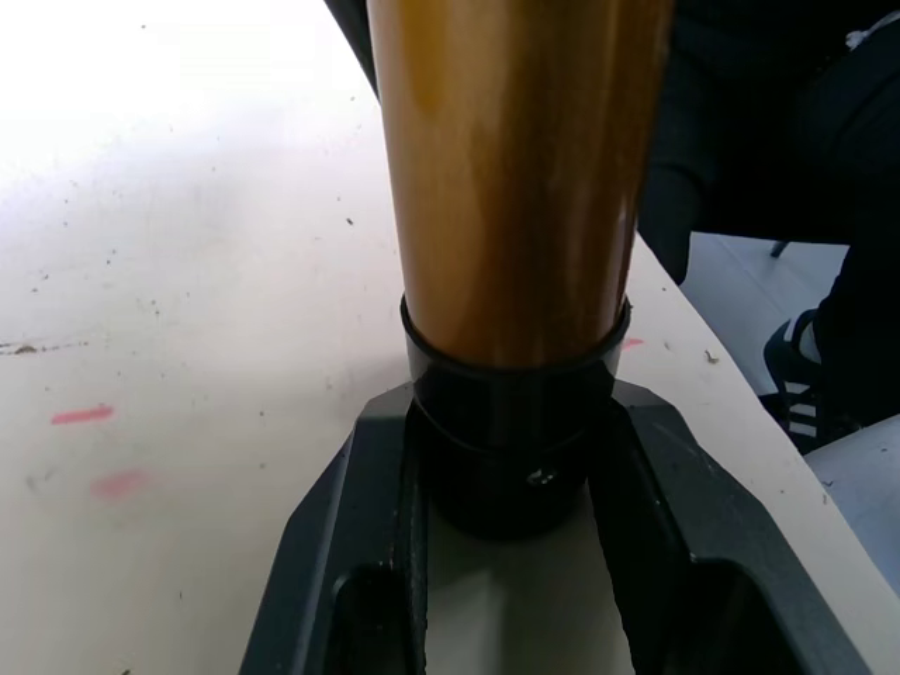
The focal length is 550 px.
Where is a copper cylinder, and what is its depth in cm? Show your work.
Pixel: (516, 284)
Edges: (393, 184), (640, 184)
Apparent size = 640 - 393 = 247 px
Physical size ≈ 2.7 cm
Depth = focal length · physical size / apparent size = 550 · 2.7 / 247 = 6.0 cm
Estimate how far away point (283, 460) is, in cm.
10.4
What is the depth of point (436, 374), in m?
0.07
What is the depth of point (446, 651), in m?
0.08
